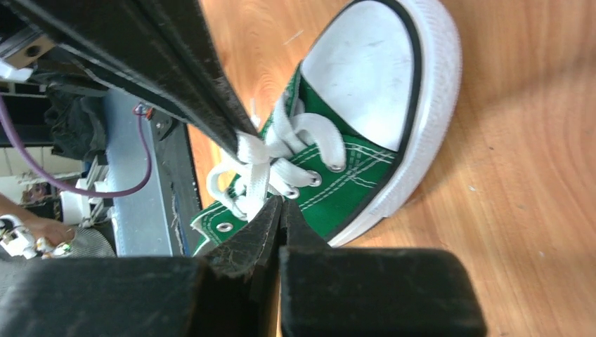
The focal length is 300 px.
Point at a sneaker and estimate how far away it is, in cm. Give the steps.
Position in the image: (342, 156)
Opposite edges: (281, 97), (404, 201)
Apparent size = √((404 − 281)² + (201 − 97)²) = 161 px
Actual size ≈ 8.2 cm
Depth = focal length × actual size / apparent size = 300 × 8.2 / 161 = 15.3 cm
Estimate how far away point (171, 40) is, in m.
0.09
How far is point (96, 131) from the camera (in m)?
0.72
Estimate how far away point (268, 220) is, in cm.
11.1
